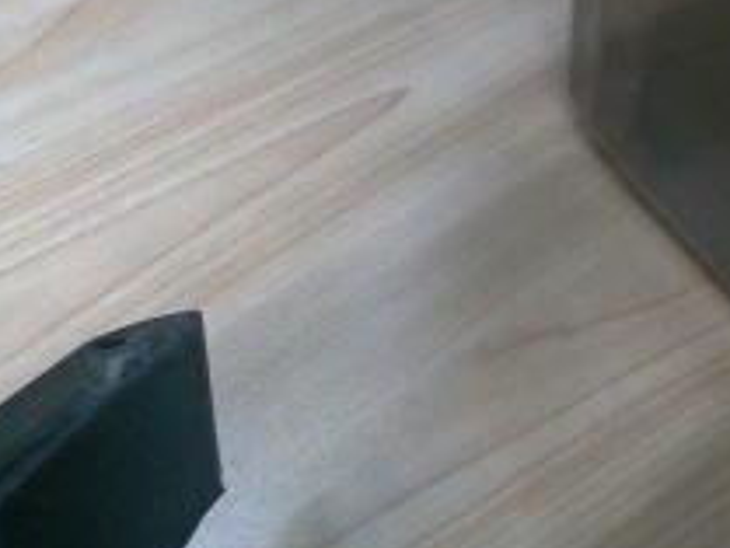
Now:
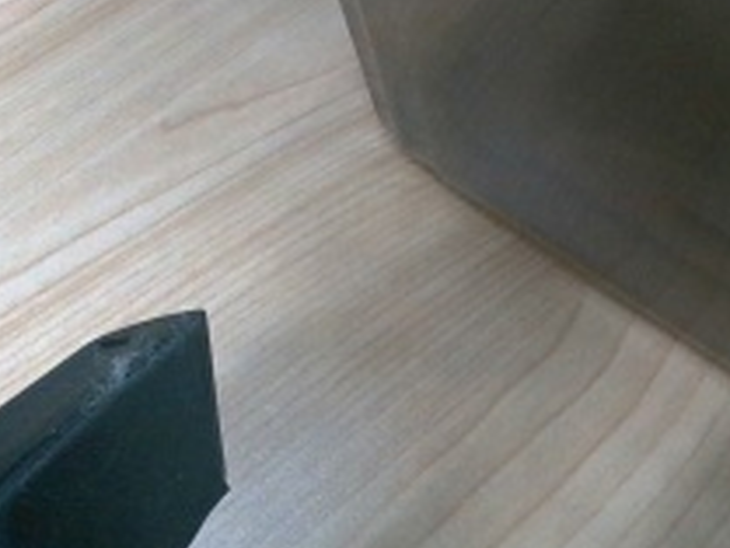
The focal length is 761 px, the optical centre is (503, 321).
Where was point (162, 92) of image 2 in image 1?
[475, 299]
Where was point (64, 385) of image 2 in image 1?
on the gripper
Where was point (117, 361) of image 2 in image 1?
on the gripper
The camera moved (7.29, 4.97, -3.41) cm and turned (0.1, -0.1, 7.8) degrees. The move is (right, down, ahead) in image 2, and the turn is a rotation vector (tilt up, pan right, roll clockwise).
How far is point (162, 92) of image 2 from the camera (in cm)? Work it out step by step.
Same point in image 1: (475, 299)
Lens distortion: small
Without the rotation = (475, 299) rotated by (-0.1, 0.1, -7.8) degrees = (474, 304)
Shift in x = 474 - 162 = 312 px
Pixels from centre = 474 - 503 = -29 px
Depth = (focal length · move right - pixels from centre · move ahead) / shift = (761 · 7.29 - (-29) · (-3.41)) / 312 = (5547.69 - 98.89) / 312 = 5448.8 / 312 = 17.5 cm
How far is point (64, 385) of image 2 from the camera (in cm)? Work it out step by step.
Same point in image 1: it moves with the camera, so can't triangulate
Depth by eye ≈ 7.1 cm
